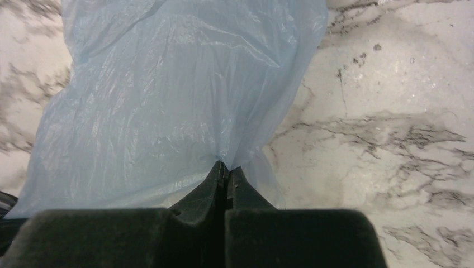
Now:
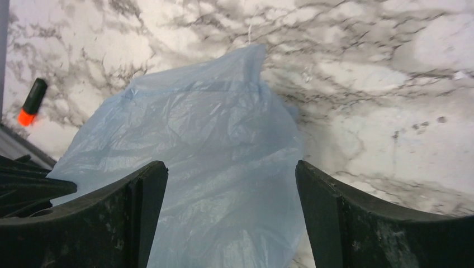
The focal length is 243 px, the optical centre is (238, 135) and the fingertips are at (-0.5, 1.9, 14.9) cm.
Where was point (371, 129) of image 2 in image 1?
[316, 73]
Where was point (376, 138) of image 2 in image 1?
[322, 81]
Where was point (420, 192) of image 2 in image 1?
[374, 124]
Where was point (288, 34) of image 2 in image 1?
out of view
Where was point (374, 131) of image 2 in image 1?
[319, 75]
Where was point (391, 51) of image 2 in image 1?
out of view
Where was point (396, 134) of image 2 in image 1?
[339, 72]
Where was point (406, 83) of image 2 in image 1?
[337, 19]
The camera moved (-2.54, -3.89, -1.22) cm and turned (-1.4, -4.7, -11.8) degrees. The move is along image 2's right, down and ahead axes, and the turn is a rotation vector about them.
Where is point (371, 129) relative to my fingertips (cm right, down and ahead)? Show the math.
In image 1: (316, 73)
Lens distortion: small
Corrected for the turn = (316, 73) rotated by (1.4, 4.7, 11.8) degrees = (351, 85)
Parallax in y = 85 - 129 = -44 px
Pixels from centre = 85 - 135 = -50 px
Depth = (focal length * move down - pixels from centre * move ahead) / parallax = (243 * (-3.89) - (-50) * (-1.22)) / (-44) = (-945.27 - 61) / (-44) = -1006.27 / (-44) = 22.9 cm
Right of the camera: about 12.7 cm
Down from the camera: about -0.6 cm
Offset = (right, down, depth) - fingertips = (12.7, -0.6, 22.9) - (-0.5, 1.9, 14.9) = (13.2, -2.5, 8.0) cm
Is that point where the fingertips would close? no
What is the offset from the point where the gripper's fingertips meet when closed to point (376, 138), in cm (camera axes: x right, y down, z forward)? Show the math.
In image 1: (322, 81)
Lens distortion: small
Corrected for the turn = (322, 81) rotated by (1.4, 4.7, 11.8) degrees = (356, 94)
Parallax in y = 94 - 138 = -44 px
Pixels from centre = 94 - 135 = -41 px
Depth = (focal length * move down - pixels from centre * move ahead) / parallax = (243 * (-3.89) - (-41) * (-1.22)) / (-44) = (-945.27 - 50.02) / (-44) = -995.29 / (-44) = 22.6 cm
Right of the camera: about 13.0 cm
Down from the camera: about 0.3 cm
Offset = (right, down, depth) - fingertips = (13.0, 0.3, 22.6) - (-0.5, 1.9, 14.9) = (13.5, -1.6, 7.7) cm
Is that point where the fingertips would close? no
